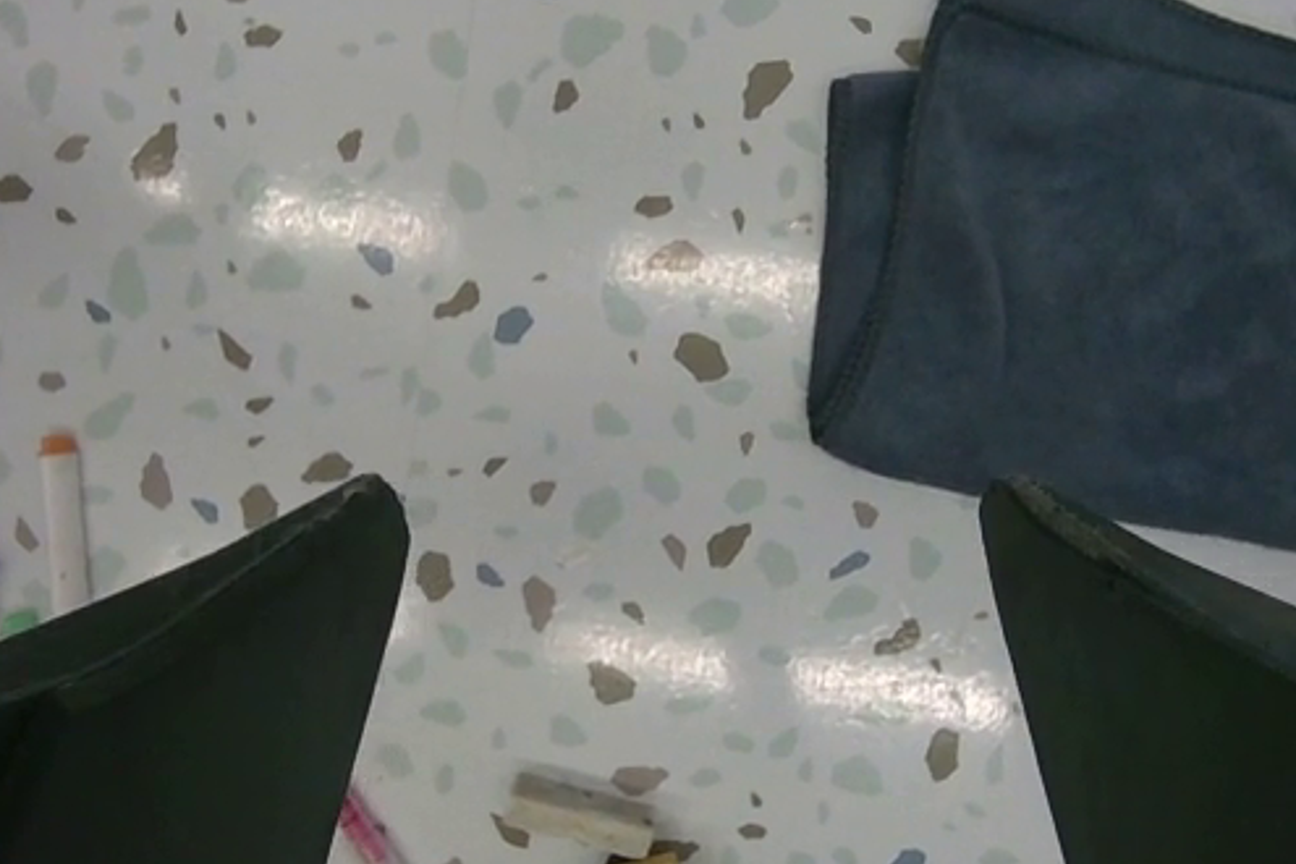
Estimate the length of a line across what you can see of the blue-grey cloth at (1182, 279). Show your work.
Real size ≈ 18.4 cm
Edge pixels: (1141, 520), (1228, 22)
Size in pixels = √((1228 − 1141)² + (520 − 22)²) = 506 px
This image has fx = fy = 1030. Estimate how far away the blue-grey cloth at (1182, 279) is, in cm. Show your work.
Depth = focal length × real size ÷ size in pixels = 1030 × 18.4 ÷ 506 = 37.5 cm
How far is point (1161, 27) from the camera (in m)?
0.370
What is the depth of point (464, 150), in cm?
38.4
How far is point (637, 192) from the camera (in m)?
0.384
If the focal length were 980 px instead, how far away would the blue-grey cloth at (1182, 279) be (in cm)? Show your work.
Depth = focal length × real size ÷ size in pixels = 980 × 18.4 ÷ 506 = 35.6 cm
